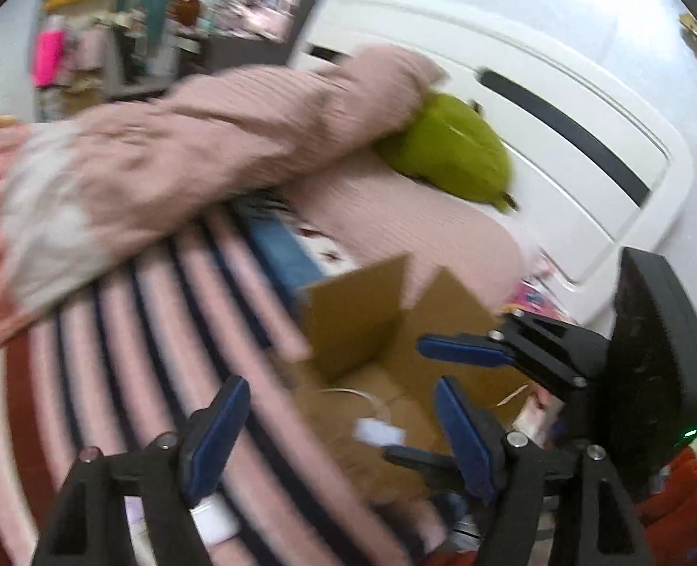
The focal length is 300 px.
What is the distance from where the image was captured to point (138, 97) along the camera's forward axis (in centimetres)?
103.1

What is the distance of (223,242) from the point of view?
0.46m

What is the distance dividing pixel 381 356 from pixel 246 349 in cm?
17.1

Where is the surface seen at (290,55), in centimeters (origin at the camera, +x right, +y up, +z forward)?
(-25.5, 104.2, 106.3)

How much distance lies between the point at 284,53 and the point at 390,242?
3.871 feet

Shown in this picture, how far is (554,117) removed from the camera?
510 millimetres

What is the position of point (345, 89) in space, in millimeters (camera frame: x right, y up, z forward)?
(-3, 348, 459)

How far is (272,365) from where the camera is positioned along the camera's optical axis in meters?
0.35

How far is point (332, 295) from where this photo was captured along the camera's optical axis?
24.0 centimetres

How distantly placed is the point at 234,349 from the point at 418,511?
300mm

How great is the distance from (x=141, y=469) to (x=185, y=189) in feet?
1.29

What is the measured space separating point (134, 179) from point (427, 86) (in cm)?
56.7

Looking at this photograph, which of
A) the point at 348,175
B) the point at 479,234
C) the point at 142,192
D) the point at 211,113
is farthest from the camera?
the point at 348,175

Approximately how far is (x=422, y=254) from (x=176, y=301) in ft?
1.21

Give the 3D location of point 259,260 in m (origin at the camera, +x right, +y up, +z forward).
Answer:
(-0.140, 0.036, 0.460)

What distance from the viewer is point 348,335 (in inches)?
11.14

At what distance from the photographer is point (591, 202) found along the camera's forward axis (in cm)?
50.2

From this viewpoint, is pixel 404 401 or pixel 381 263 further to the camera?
pixel 404 401

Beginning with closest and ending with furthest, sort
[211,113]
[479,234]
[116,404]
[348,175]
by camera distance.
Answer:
[116,404] < [211,113] < [479,234] < [348,175]

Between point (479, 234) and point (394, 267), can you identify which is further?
point (479, 234)

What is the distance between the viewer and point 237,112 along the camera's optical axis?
0.38 metres

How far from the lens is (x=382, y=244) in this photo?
1.596 feet

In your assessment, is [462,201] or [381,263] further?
[462,201]
